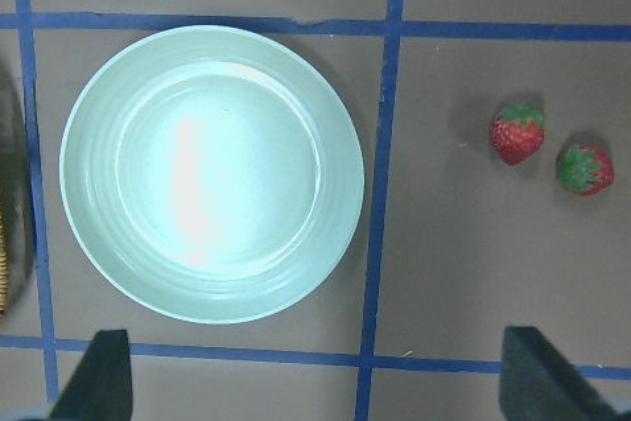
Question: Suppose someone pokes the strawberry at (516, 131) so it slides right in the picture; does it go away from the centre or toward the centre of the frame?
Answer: away from the centre

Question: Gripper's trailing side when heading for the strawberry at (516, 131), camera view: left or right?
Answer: left

